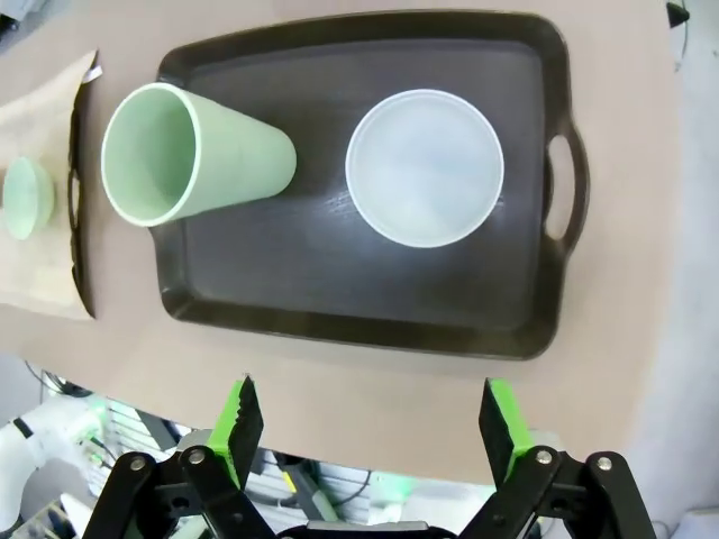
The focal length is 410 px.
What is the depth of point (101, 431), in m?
0.73
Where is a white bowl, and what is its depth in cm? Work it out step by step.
Pixel: (425, 160)
Endpoints: (390, 98), (460, 239)
Size in pixels = √((460 − 390)² + (239 − 98)²) = 157 px
Actual size ≈ 11.6 cm
Depth = focal length × actual size / size in pixels = 410 × 11.6 / 157 = 30.3 cm
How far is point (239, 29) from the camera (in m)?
0.35
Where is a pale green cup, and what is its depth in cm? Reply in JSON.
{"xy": [183, 156], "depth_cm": 29.4}
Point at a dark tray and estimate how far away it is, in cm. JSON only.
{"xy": [290, 263], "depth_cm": 38.3}
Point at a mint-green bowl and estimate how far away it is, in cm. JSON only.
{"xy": [28, 193], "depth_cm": 41.7}
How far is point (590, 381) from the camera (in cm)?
33.9
